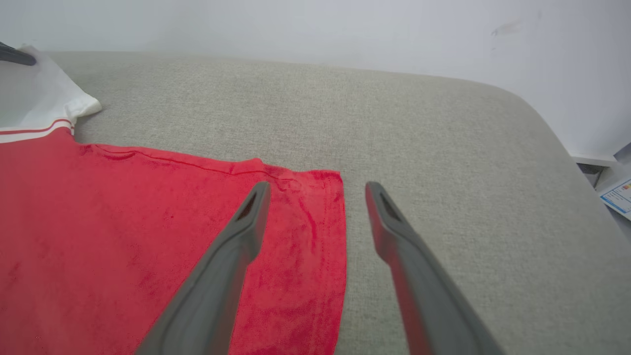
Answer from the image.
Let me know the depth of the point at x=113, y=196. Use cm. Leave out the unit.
19.9
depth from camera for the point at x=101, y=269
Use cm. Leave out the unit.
16.5
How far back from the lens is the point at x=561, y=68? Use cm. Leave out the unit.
49.7
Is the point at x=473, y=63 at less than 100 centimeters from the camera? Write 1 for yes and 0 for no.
1
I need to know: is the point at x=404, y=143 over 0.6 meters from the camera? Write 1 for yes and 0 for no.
0
